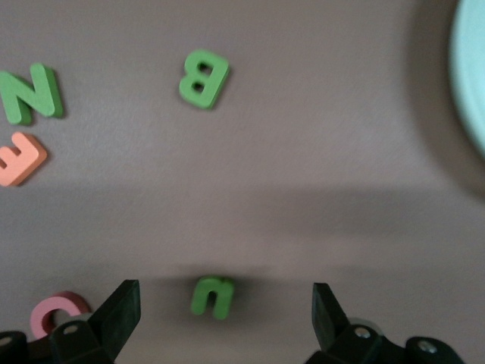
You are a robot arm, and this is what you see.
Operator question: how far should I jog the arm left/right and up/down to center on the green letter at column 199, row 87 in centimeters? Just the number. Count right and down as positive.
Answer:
[-1.8, -12.1]
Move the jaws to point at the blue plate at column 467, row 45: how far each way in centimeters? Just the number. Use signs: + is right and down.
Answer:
[14.0, -14.2]
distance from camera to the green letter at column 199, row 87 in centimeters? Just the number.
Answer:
18.3
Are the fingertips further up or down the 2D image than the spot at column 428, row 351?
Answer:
up
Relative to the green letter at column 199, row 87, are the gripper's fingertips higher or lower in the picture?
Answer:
lower
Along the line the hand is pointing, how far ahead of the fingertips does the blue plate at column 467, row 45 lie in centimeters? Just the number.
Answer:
1.8
